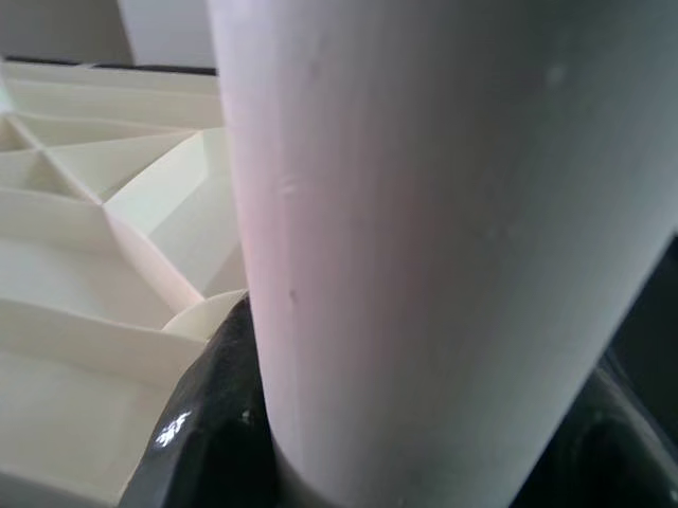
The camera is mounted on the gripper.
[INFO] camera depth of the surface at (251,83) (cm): 4.7
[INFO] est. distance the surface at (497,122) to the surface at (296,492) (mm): 54
